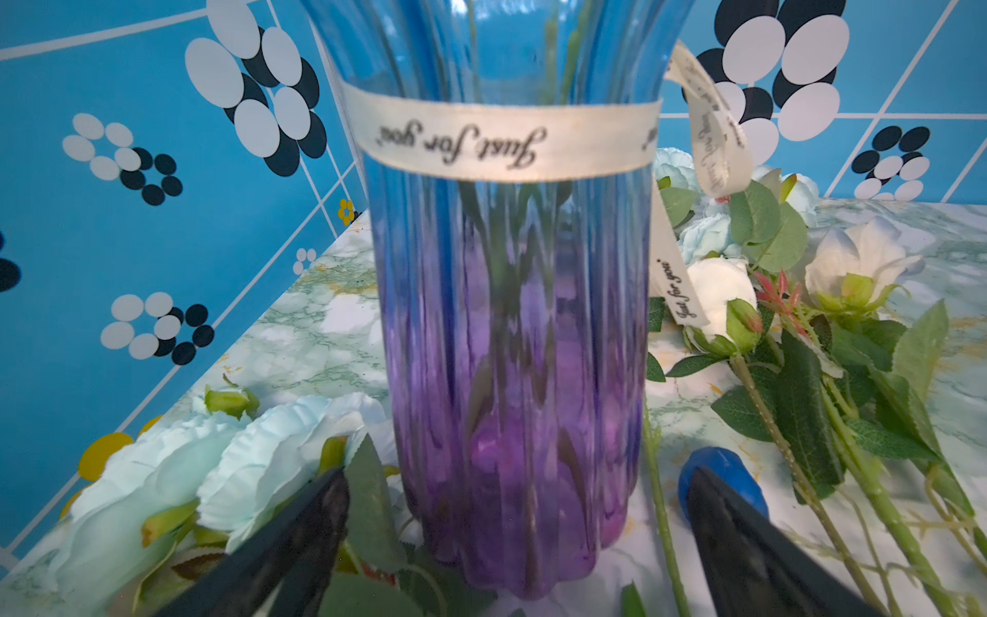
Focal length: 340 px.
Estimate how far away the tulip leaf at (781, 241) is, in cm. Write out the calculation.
Actual size ≈ 4.0 cm
Edge pixels: (760, 267), (801, 219)
Apparent size = √((801 - 760)² + (267 - 219)²) = 63 px
Depth = focal length · actual size / apparent size = 340 · 4.0 / 63 = 21.6 cm
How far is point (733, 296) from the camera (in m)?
0.208
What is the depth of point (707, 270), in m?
0.220
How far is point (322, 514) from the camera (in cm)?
8.5
